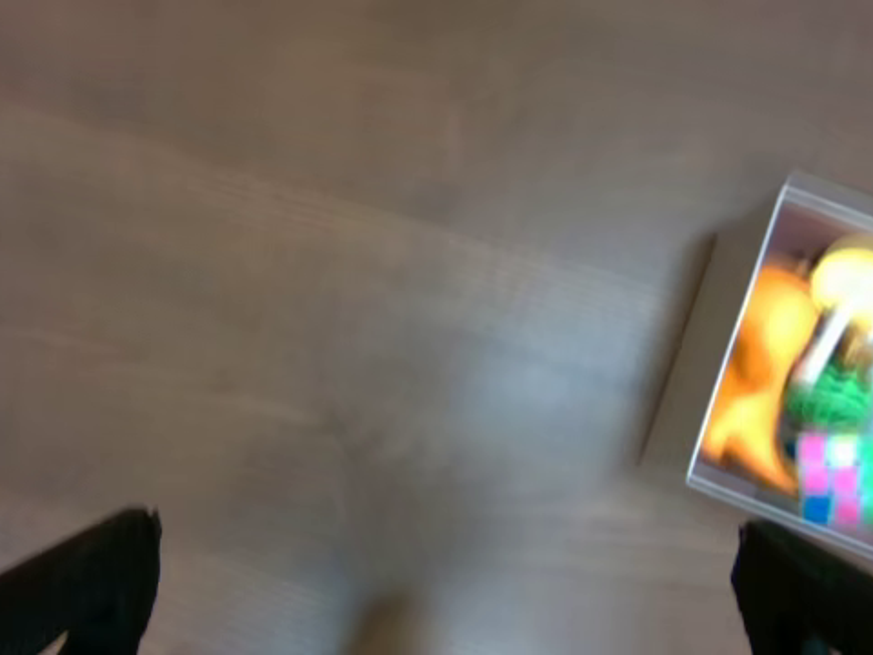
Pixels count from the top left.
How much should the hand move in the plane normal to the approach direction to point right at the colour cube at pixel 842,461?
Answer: It's 0.251 m to the right and 0.169 m down.
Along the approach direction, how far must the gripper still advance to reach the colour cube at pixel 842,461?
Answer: Looks like 0.230 m.
